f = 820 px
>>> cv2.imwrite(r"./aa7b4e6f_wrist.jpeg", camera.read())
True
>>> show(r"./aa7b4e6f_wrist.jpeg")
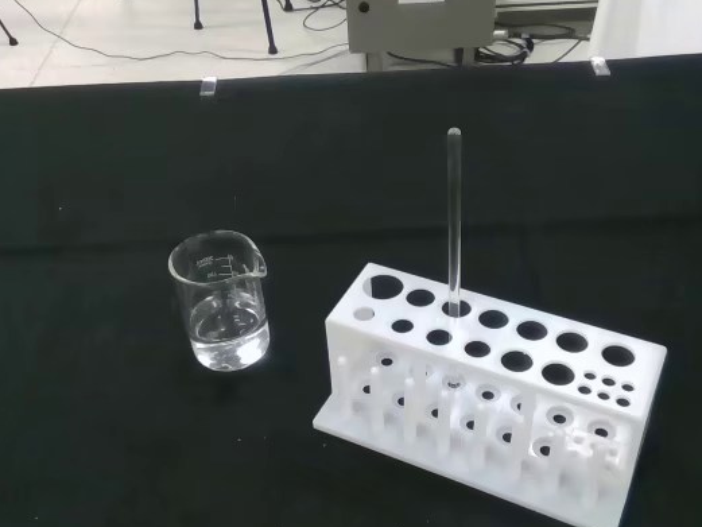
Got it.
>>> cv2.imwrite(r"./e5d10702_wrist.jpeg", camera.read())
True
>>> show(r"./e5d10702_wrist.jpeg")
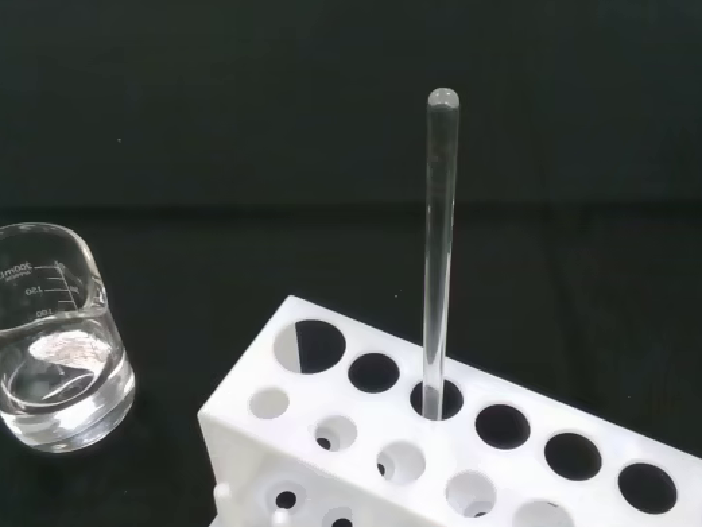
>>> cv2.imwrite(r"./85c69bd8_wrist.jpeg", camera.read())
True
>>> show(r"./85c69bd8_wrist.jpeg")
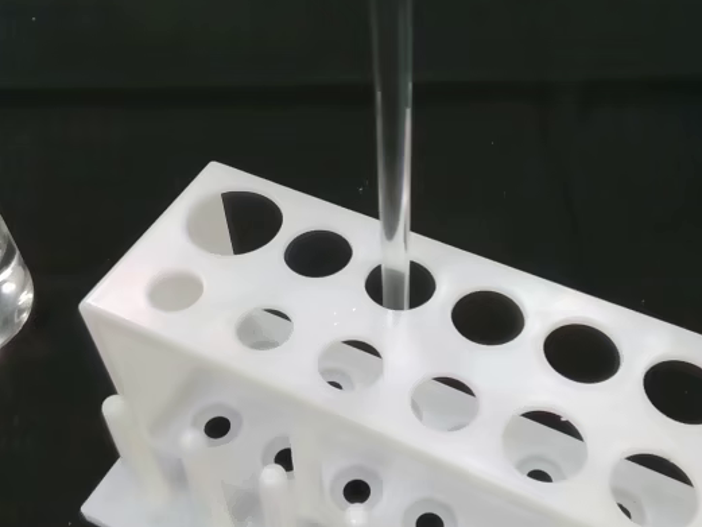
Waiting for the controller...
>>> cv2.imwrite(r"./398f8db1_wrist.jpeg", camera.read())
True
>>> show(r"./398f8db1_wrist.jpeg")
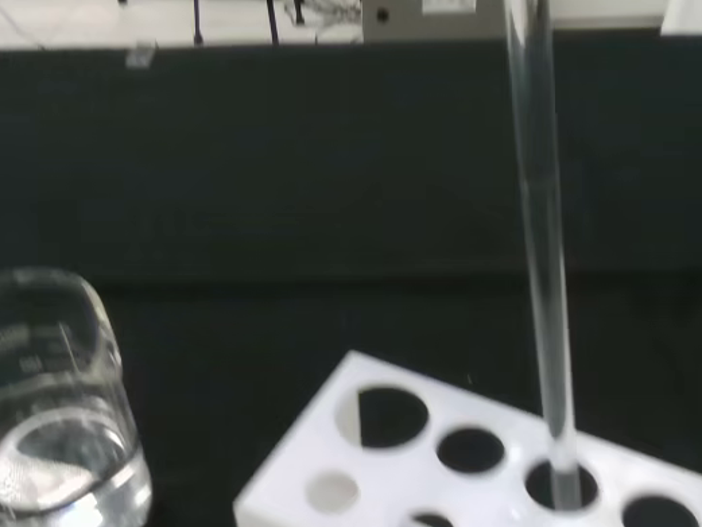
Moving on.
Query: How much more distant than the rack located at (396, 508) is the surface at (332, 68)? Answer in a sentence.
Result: I'd say 17.8 in.
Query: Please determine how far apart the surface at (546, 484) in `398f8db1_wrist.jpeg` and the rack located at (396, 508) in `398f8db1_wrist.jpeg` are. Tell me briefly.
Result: 1.8 in
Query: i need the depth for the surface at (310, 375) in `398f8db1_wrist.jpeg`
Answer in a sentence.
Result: The surface at (310, 375) in `398f8db1_wrist.jpeg` sits about 15.9 in away.
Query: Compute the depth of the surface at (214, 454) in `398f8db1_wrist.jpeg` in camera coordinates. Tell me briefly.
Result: 14.5 in from the camera.
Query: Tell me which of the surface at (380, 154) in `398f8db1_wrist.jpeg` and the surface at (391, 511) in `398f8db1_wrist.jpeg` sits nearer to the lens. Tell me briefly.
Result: Closer: the surface at (391, 511) in `398f8db1_wrist.jpeg`
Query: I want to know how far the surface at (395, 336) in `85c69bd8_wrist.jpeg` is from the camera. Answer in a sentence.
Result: Its depth is about 9.3 in.
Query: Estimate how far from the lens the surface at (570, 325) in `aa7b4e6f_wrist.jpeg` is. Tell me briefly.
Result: Somewhere near 22.5 in.
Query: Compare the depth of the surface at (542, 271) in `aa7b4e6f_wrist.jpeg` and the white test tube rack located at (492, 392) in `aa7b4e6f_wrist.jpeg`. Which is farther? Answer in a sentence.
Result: That would be the surface at (542, 271) in `aa7b4e6f_wrist.jpeg`.
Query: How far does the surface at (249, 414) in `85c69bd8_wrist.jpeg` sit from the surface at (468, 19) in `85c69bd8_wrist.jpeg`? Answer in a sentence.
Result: I'd say 11.4 in.
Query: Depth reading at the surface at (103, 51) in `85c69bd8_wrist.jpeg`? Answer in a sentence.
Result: It's about 18.7 in away.
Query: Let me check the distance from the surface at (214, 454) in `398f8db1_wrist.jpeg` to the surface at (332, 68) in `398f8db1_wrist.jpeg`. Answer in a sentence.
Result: The distance is about 16.0 in.
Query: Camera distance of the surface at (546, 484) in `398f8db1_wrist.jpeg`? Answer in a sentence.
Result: The surface at (546, 484) in `398f8db1_wrist.jpeg` sits about 9.6 in away.
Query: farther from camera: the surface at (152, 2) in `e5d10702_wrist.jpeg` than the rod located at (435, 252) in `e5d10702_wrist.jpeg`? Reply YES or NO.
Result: YES
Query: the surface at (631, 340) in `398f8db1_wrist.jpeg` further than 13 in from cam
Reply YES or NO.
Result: YES
